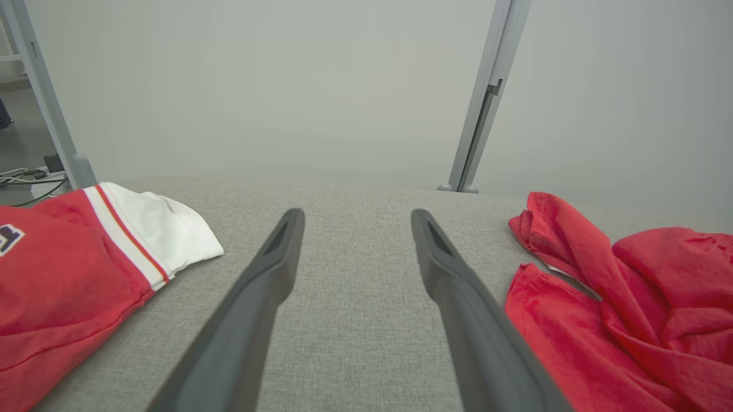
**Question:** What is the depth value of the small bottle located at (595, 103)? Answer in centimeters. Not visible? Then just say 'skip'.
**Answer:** skip

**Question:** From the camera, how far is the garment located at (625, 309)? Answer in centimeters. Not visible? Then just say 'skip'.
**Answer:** Depth: 20.5 centimeters.

